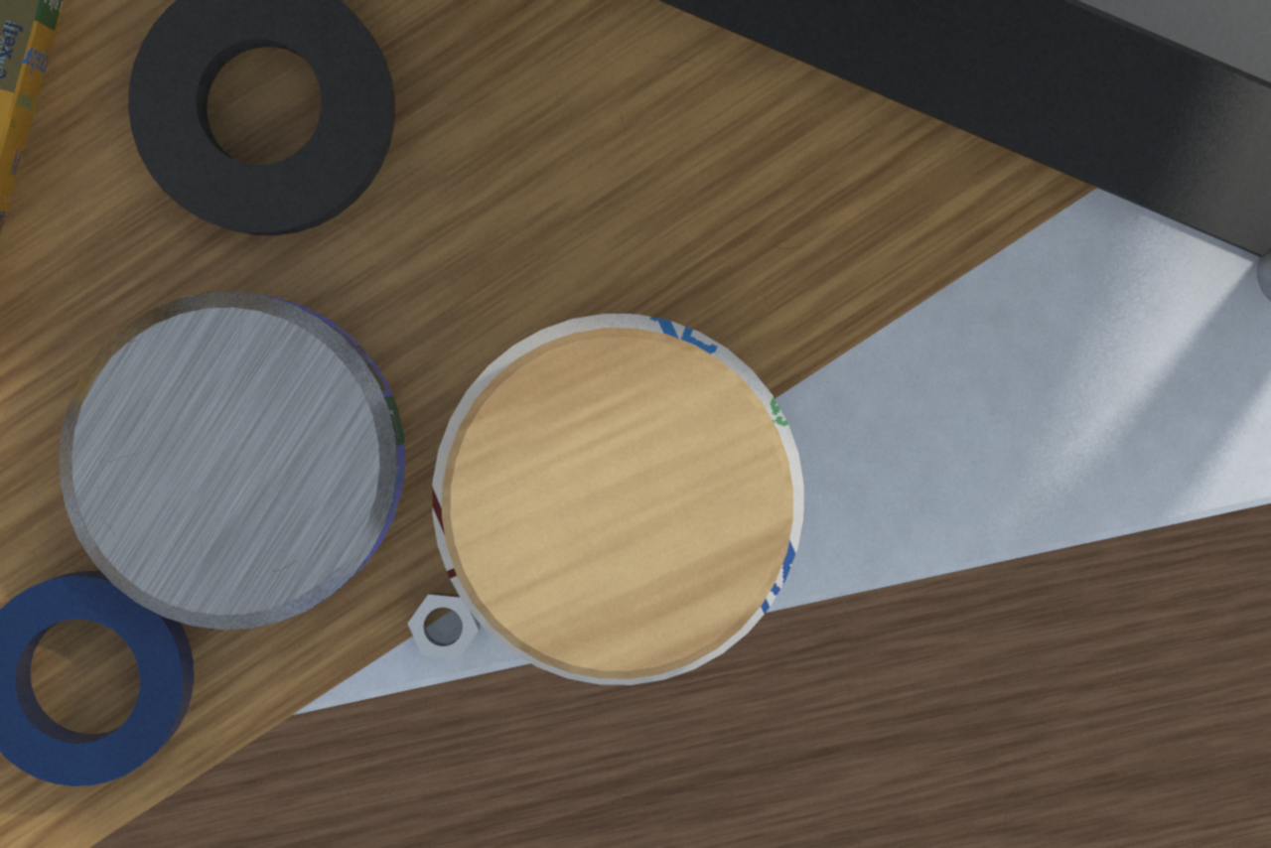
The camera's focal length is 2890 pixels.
which of the jar near <618, 498> and the point at <105, 358> does the camera see from farther away
Answer in JSON. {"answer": "point at <105, 358>"}
which of the can near <231, 459> and the point at <311, 778> does the camera see from farther away
Answer in JSON. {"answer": "point at <311, 778>"}
which of the point at <535, 677> and the nut near <436, 646> does the camera see from farther away
Answer in JSON. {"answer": "point at <535, 677>"}
which of the point at <706, 171> and the point at <833, 807> does the camera see from farther away
Answer in JSON. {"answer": "point at <833, 807>"}
which of the point at <360, 559> and the point at <567, 607> does the camera see from farther away
Answer in JSON. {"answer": "point at <360, 559>"}
how far between the nut near <436, 646> and the can near <231, 459>
(in cm) Answer in JSON. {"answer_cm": 7.5}
